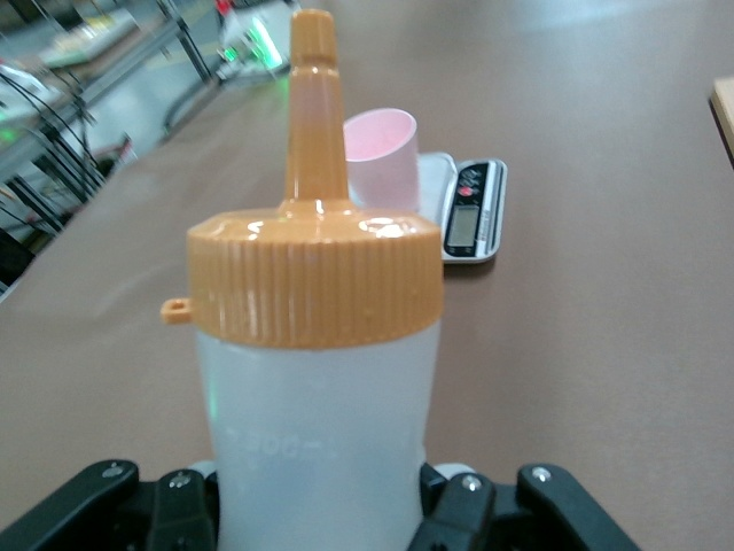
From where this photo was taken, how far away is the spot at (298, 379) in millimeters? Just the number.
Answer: 82
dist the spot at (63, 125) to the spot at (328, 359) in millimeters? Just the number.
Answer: 1555
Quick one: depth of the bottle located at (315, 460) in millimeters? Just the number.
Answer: 85
